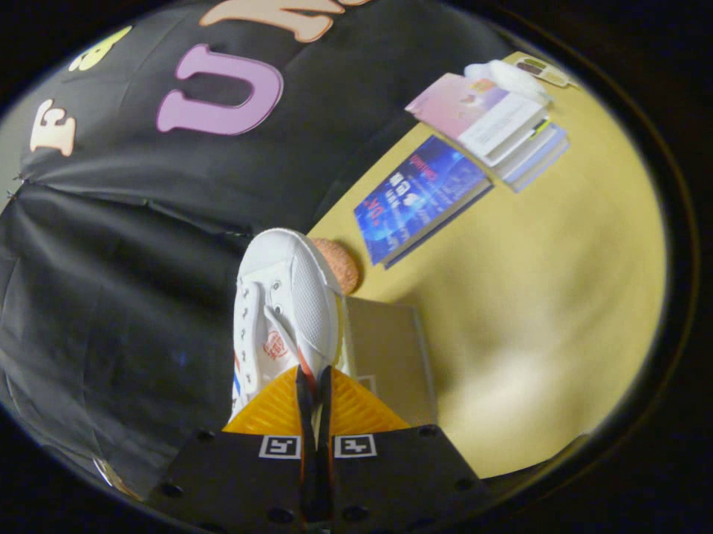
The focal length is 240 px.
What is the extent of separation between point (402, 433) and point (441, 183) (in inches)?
15.50

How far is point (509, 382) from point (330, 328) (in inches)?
10.76

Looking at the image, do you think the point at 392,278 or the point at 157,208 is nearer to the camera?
the point at 392,278

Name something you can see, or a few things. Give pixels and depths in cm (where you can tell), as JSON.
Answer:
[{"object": "white shoe", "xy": [288, 311]}, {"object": "flat tan box", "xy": [388, 356], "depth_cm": 28.0}, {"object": "blue book", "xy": [422, 196], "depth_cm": 39.2}]

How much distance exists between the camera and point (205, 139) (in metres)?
0.478

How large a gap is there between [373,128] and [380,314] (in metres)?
0.554

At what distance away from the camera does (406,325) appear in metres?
0.337

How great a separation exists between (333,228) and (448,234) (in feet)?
1.142

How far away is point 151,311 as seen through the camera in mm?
487

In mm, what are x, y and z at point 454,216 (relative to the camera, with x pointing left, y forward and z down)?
(-163, 371, -95)

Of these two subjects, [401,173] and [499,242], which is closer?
[499,242]

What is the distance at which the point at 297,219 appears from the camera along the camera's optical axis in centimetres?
79.8

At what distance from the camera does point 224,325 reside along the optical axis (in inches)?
23.95

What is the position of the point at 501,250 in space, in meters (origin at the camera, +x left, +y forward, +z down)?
(-0.209, 0.303, -0.029)

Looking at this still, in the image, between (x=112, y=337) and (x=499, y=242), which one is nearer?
(x=499, y=242)

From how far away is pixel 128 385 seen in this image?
347 millimetres

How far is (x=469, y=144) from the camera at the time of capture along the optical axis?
264mm

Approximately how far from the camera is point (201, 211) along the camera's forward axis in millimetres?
659
